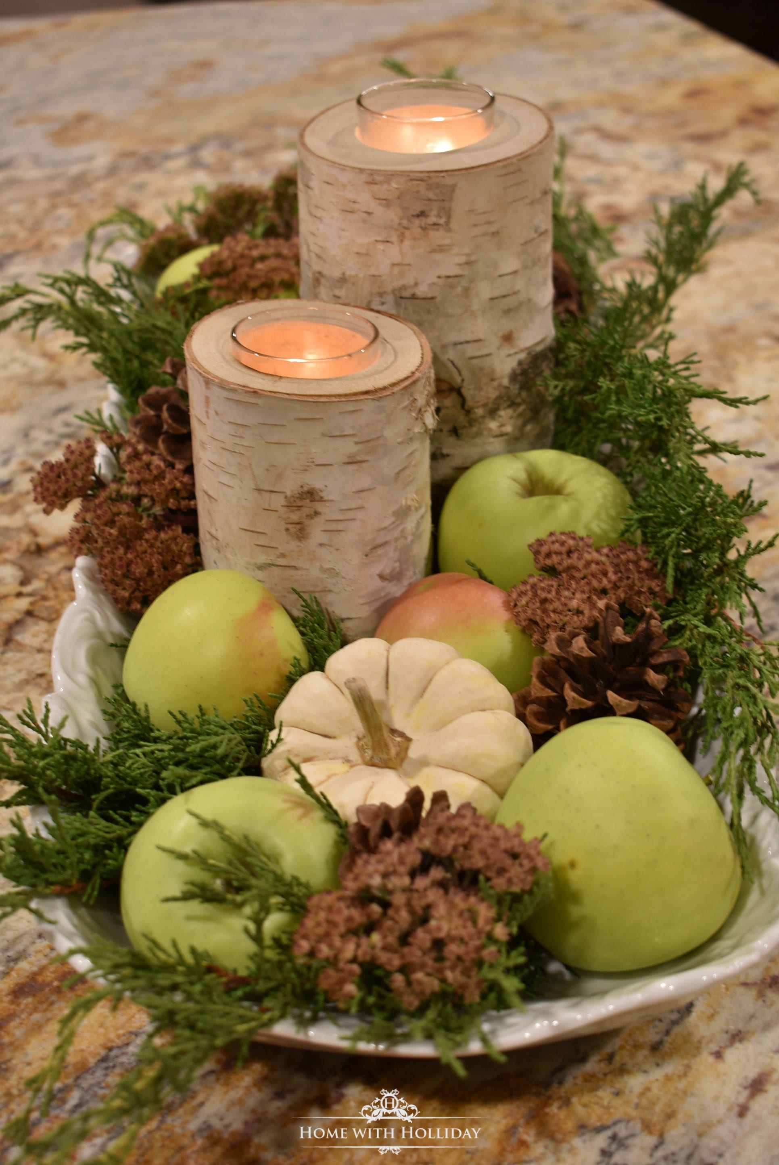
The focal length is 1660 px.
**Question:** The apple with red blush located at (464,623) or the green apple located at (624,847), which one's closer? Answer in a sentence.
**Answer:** Weighing the green apple located at (624,847) against the apple with red blush located at (464,623) for camera distance, the nearer is the green apple.

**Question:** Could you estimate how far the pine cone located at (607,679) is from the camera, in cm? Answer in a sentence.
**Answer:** Measured from the camera, the pine cone located at (607,679) is 53.1 centimetres away.

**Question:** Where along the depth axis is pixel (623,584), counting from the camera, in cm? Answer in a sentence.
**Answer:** The range from the camera to pixel (623,584) is 55.2 centimetres.

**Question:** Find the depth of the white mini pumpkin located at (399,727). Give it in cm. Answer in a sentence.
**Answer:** Seen from the camera, the white mini pumpkin located at (399,727) lies at a depth of 53.0 centimetres.

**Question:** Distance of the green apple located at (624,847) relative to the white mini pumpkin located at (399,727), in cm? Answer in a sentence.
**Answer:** The Euclidean distance from the white mini pumpkin located at (399,727) to the green apple located at (624,847) measures 9.2 centimetres.

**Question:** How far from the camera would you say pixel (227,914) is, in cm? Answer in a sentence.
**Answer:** From the lens, pixel (227,914) is about 46.4 centimetres away.

